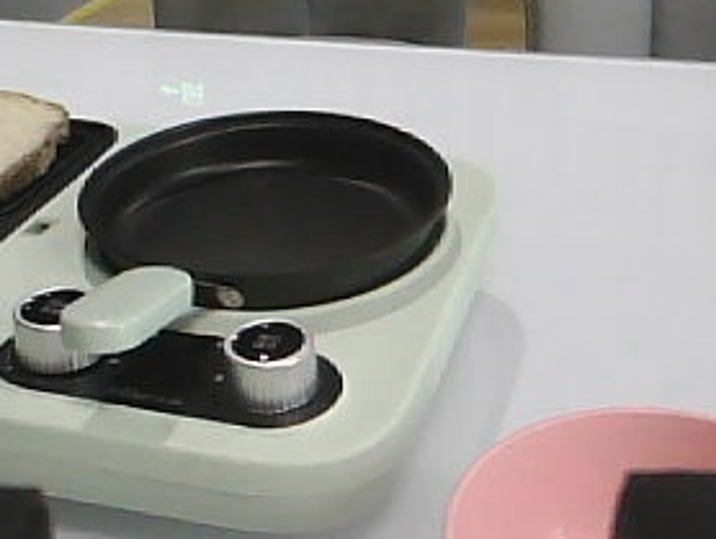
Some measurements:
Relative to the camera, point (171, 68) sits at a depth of 91.4 cm.
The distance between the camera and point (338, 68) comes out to 90.4 cm.
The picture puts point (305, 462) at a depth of 41.8 cm.
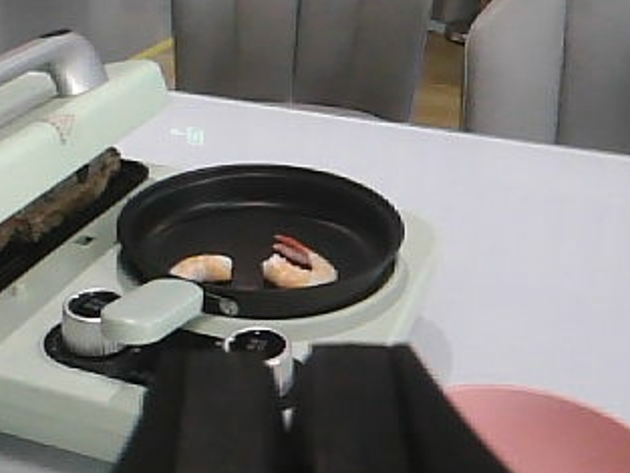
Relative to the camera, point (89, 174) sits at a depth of 63.2 cm.
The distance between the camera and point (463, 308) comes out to 64.9 cm.
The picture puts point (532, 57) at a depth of 129.4 cm.
